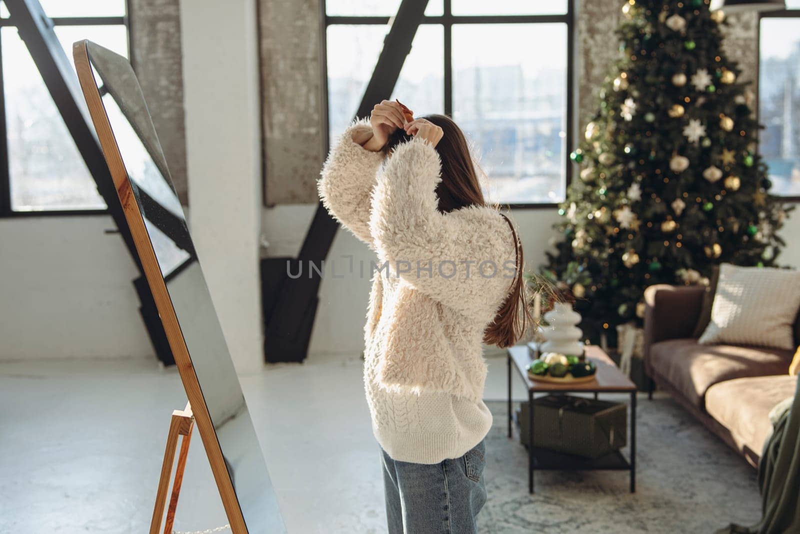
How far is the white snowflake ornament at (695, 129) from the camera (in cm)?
431.2
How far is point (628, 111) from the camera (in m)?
4.402
